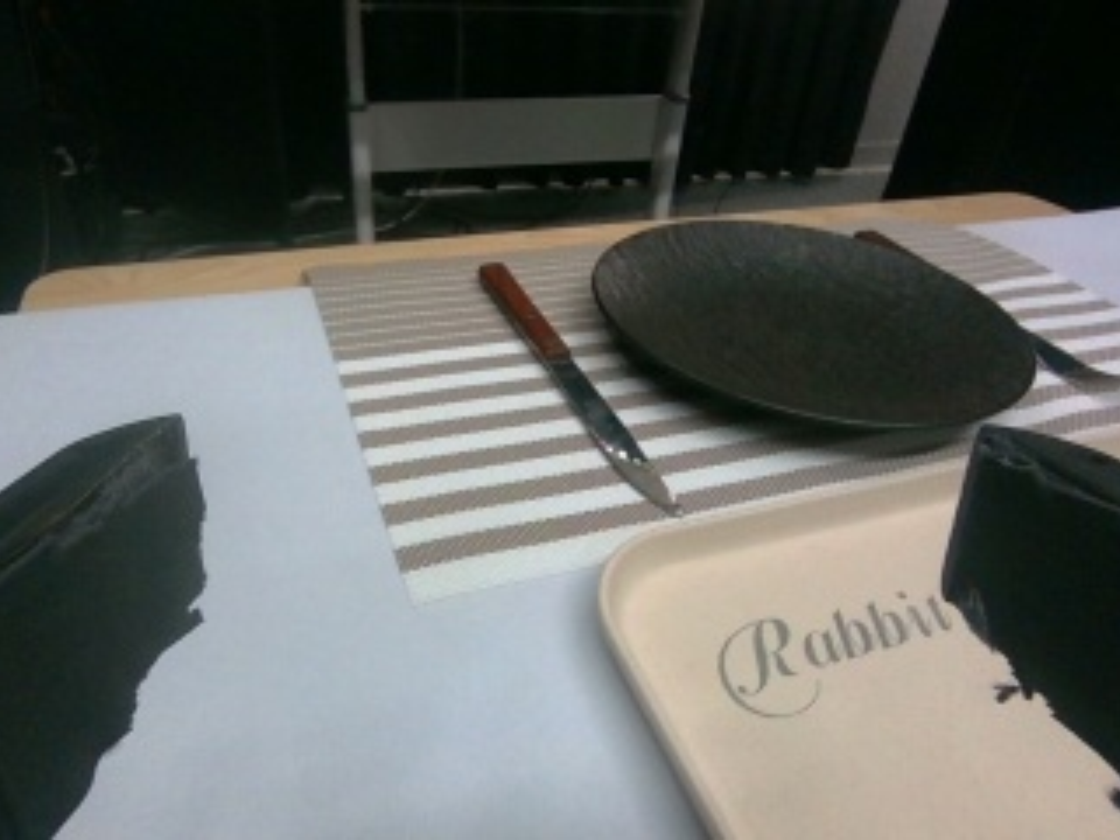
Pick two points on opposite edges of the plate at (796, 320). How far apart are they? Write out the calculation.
True size ≈ 20.2 cm
Edge pixels: (597, 275), (1034, 375)
Apparent size = sqrt((1034 - 597)^2 + (375 - 275)^2) = 448 px
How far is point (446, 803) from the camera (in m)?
0.191
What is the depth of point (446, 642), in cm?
23.0
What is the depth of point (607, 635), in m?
0.223
